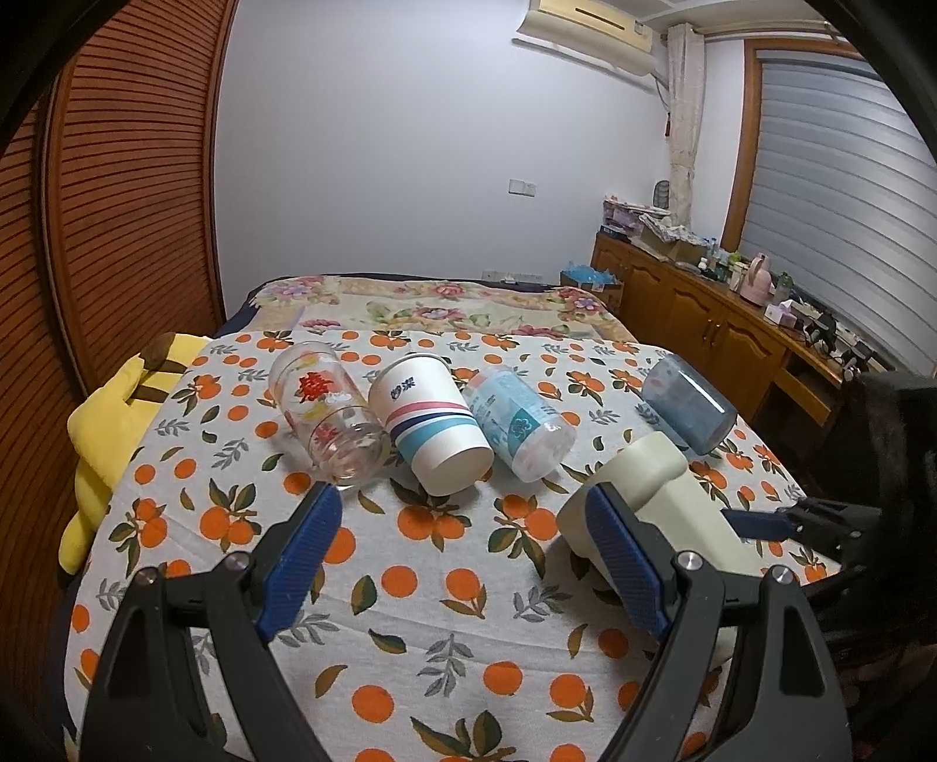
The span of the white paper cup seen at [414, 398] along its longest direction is 101 millimetres.
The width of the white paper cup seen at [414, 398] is 55 millimetres.
